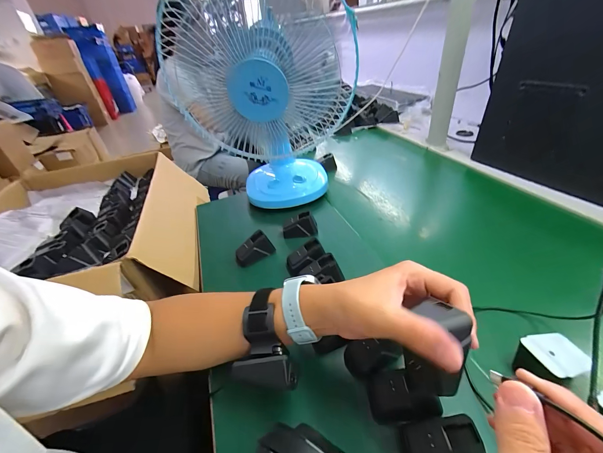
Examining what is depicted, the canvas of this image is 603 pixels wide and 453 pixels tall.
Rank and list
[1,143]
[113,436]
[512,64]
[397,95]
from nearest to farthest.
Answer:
[113,436] → [512,64] → [397,95] → [1,143]

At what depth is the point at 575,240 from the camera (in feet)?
1.891

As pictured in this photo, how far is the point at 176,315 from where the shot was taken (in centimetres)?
32.4

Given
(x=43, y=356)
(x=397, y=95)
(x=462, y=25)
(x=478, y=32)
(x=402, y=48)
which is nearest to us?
(x=43, y=356)

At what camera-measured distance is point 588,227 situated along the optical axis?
544 millimetres

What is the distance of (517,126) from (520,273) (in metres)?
0.368

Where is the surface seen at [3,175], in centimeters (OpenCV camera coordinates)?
(-202.2, -34.3, 180.7)

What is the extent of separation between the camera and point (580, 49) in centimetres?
48.3

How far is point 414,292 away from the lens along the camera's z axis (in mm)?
245

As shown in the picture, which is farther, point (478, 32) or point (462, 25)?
point (478, 32)

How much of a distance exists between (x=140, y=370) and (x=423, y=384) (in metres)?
0.307

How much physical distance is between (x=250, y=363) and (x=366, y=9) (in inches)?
62.21

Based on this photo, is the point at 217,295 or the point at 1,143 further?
the point at 1,143

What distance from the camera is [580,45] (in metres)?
0.481

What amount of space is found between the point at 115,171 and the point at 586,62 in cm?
111.8

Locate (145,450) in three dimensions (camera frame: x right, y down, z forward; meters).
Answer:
(-0.240, 0.344, 0.409)

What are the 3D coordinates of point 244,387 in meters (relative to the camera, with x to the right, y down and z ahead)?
(-0.069, 0.194, 0.321)

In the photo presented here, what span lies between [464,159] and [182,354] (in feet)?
2.605

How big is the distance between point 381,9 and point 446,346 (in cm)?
148.3

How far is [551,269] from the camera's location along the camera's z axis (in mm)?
627

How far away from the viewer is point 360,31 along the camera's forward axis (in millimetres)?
1310

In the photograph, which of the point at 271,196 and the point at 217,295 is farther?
the point at 271,196

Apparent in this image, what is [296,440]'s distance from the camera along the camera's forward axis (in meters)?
0.247
